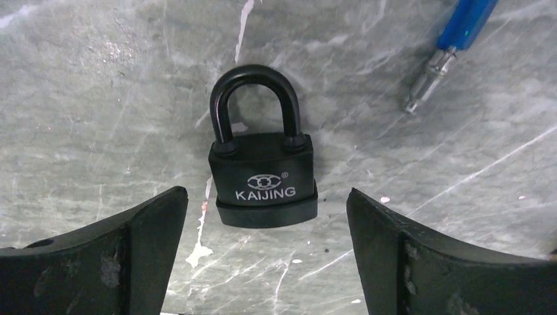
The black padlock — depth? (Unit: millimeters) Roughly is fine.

136 millimetres

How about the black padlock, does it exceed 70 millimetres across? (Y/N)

N

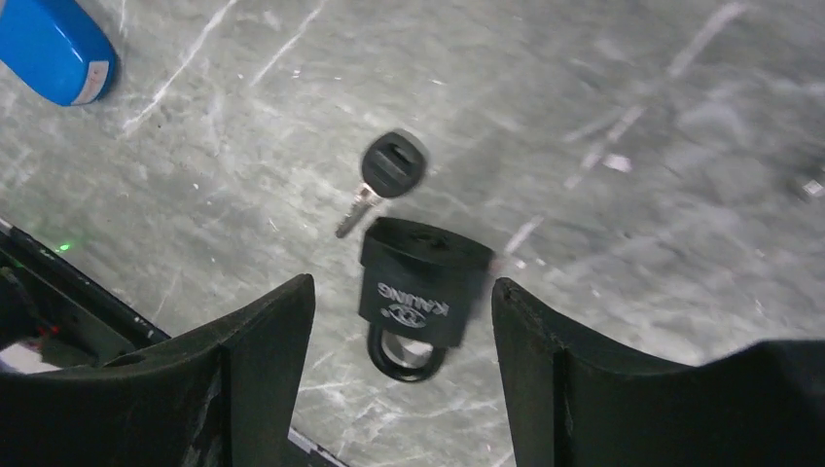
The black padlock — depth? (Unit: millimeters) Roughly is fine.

177 millimetres

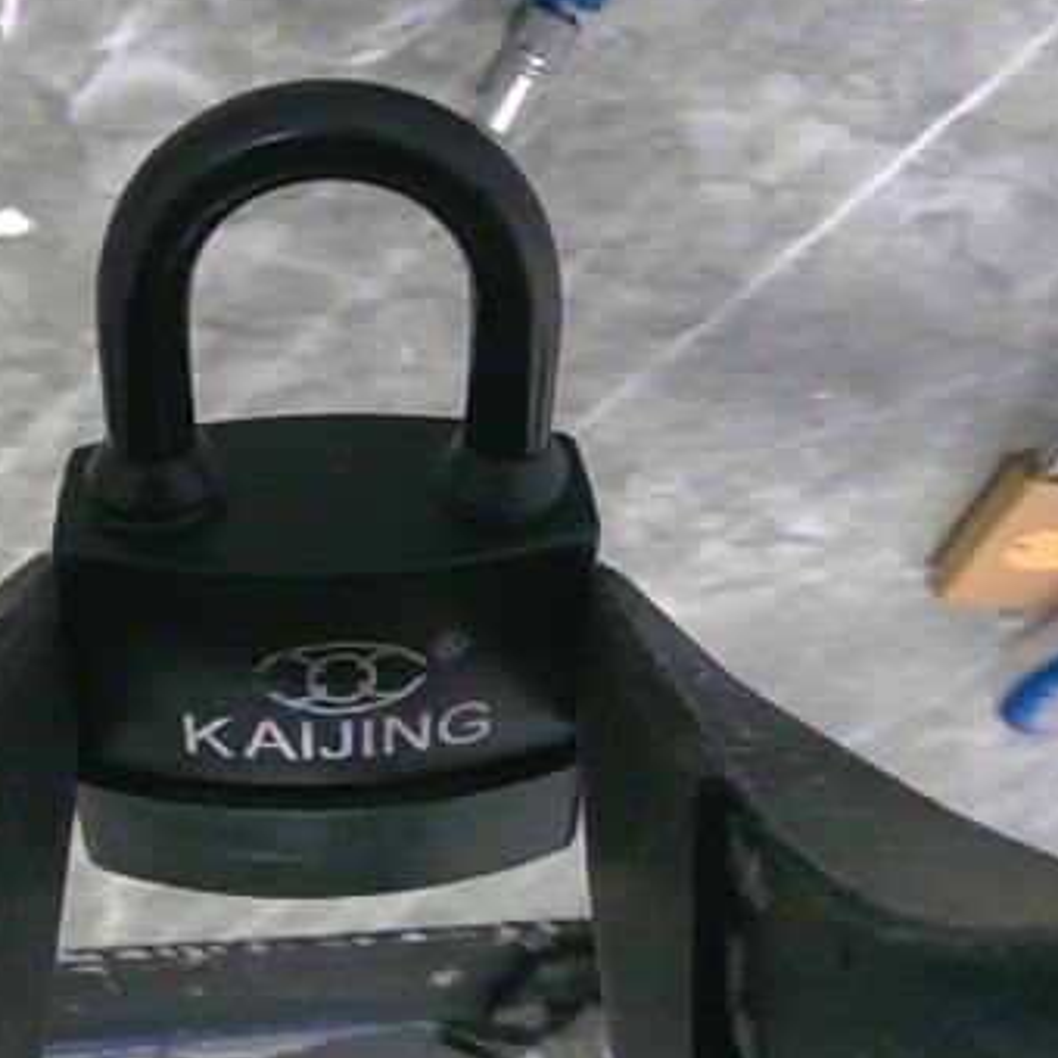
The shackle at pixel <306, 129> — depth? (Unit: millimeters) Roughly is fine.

114 millimetres

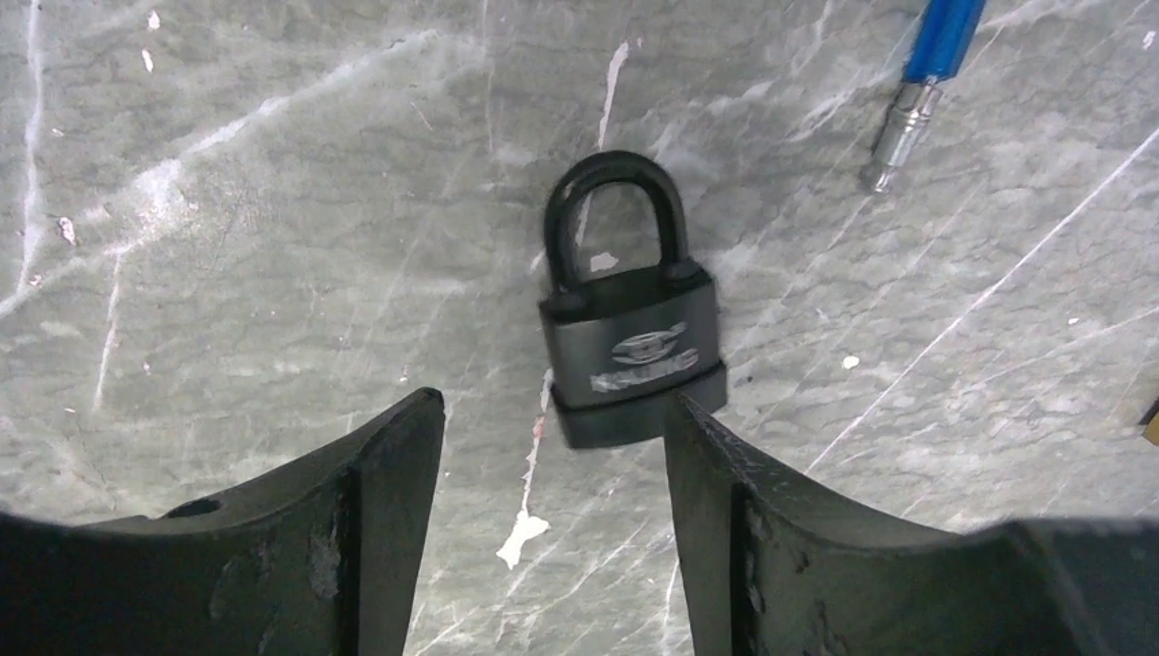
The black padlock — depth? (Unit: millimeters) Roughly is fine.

168 millimetres

